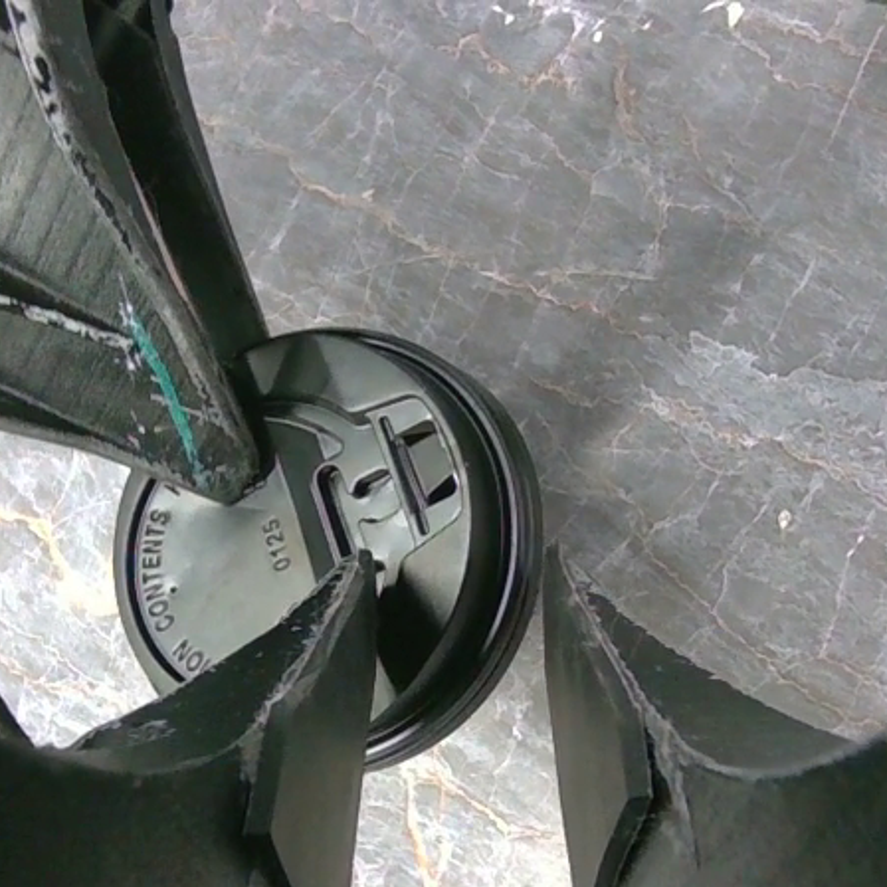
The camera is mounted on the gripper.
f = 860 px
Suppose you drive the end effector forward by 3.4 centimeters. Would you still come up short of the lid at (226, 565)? no
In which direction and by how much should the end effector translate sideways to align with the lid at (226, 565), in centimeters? left 4.7 centimeters
